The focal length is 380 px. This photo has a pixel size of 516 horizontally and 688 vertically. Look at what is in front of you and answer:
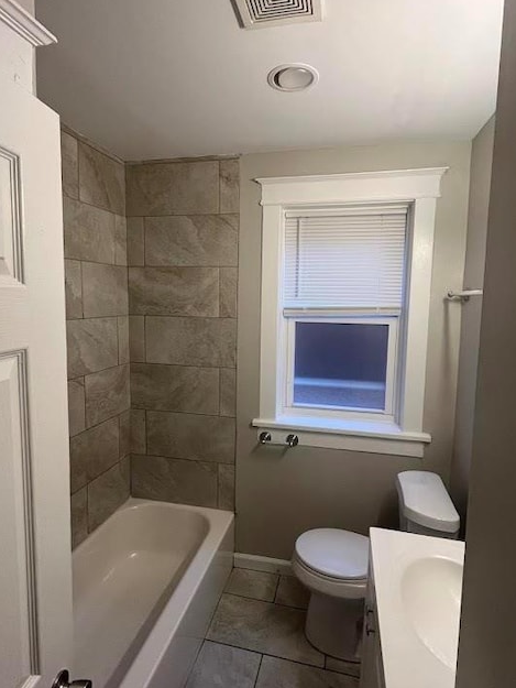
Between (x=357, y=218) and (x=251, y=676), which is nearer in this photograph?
(x=251, y=676)

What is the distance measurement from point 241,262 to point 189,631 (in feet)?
5.87

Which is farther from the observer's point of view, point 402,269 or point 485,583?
point 402,269

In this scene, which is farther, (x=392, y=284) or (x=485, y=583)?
(x=392, y=284)

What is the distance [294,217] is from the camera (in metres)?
2.16

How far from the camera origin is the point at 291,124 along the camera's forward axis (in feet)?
5.82

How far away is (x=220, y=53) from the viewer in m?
1.26

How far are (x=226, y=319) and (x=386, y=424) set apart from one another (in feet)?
3.62

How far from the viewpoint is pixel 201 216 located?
2.18 metres

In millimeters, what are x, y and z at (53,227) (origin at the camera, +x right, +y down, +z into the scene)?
(-370, -213, 688)

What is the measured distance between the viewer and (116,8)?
41.9 inches

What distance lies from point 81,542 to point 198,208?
1.94 meters

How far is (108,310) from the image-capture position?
2.16 meters

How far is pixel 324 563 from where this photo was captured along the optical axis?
1.77 m

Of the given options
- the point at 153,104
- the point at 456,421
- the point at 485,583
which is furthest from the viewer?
the point at 456,421

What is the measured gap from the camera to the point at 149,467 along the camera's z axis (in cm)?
246

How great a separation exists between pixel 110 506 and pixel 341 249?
6.65 feet

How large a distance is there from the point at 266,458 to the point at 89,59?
6.65ft

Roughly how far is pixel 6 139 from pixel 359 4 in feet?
3.42

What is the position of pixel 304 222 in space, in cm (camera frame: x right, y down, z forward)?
(26, -69, 216)

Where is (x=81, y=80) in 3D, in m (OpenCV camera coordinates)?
(-0.67, -1.00, 1.42)

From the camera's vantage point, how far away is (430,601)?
122 cm

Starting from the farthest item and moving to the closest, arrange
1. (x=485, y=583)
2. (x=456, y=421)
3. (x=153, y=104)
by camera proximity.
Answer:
(x=456, y=421) > (x=153, y=104) > (x=485, y=583)
